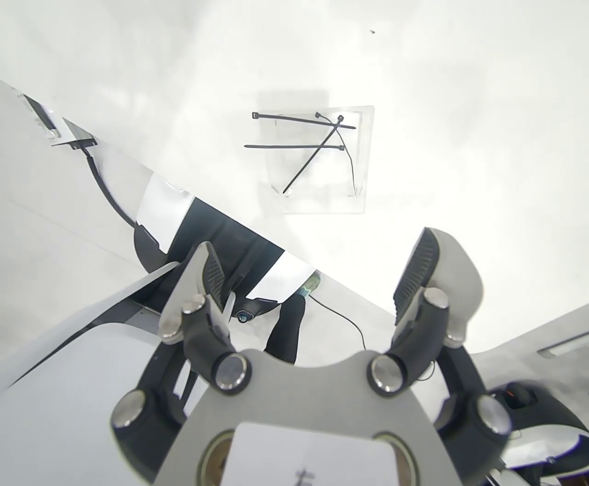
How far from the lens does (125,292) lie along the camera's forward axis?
37.8cm

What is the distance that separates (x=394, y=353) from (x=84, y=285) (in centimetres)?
184.8

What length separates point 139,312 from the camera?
1.691 feet

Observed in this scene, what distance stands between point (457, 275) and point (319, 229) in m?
0.186

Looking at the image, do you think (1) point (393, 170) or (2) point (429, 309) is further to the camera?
(1) point (393, 170)

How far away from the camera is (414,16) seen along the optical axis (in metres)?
0.161

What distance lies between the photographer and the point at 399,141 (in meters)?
0.204

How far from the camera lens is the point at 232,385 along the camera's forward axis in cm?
5.3

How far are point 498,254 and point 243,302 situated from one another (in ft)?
2.437

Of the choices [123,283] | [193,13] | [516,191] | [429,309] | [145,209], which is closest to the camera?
[429,309]

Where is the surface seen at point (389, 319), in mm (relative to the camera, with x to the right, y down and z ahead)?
(468, 562, 1245)

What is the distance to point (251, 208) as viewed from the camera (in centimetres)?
25.4

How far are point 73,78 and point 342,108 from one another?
26.5cm

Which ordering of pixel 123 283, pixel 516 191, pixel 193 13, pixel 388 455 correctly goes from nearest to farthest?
pixel 388 455 < pixel 193 13 < pixel 516 191 < pixel 123 283

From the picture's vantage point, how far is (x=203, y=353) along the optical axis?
2.59 inches

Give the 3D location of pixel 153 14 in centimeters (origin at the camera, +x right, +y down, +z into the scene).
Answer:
(-13.4, -18.0, 17.2)

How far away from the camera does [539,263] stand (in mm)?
256

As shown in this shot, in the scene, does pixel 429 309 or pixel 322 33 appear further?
pixel 322 33

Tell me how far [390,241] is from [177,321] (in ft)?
0.778

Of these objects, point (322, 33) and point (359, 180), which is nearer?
point (322, 33)

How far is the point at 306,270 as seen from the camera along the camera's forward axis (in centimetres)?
70.8

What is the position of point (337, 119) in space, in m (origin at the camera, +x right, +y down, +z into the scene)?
(0.025, -0.105, 0.199)

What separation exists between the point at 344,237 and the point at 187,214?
1.787ft
